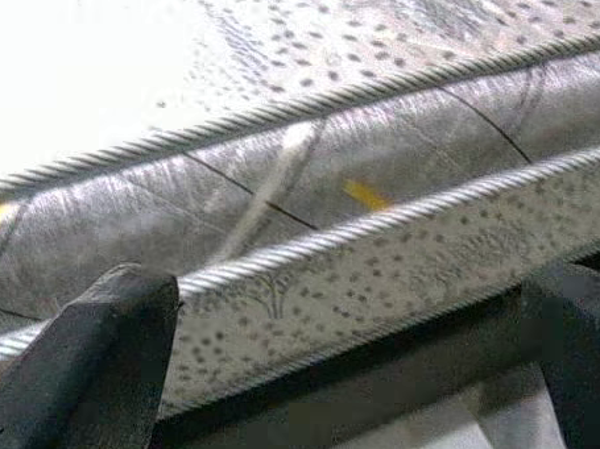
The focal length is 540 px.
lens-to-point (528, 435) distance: 56.7 cm.
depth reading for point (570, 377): 8.5 cm.
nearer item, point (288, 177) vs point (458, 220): Point (288, 177).
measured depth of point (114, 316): 7.2 cm.
